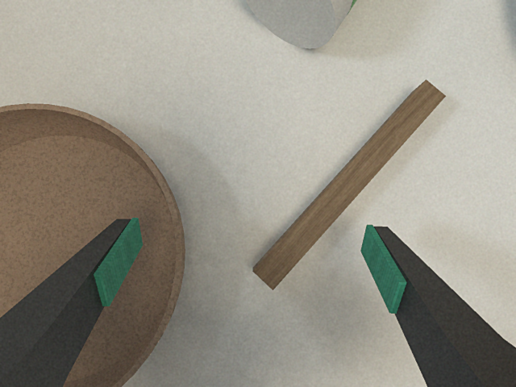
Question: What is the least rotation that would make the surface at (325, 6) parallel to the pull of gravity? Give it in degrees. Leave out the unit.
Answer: 0

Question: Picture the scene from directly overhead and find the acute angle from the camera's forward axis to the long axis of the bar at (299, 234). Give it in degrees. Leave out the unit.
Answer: 40

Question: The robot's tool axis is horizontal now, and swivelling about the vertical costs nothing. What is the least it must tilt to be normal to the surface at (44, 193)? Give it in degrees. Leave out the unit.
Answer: 90

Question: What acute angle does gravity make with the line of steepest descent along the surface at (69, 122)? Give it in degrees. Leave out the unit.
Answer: 14

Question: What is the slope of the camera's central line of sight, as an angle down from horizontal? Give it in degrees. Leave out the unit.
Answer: 83

